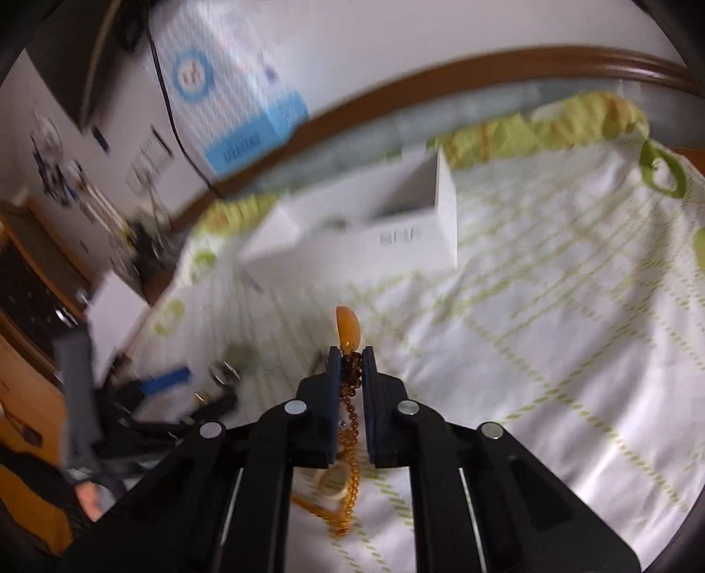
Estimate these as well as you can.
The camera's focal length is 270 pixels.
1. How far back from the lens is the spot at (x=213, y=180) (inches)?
15.8 inches
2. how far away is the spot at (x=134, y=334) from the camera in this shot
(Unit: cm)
53.3 centimeters
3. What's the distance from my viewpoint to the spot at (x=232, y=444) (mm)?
64 millimeters
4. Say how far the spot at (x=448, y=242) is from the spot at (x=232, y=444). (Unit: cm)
15.0 centimeters
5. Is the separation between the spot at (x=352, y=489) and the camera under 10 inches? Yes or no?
yes
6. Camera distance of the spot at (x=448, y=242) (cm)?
15.5 centimeters
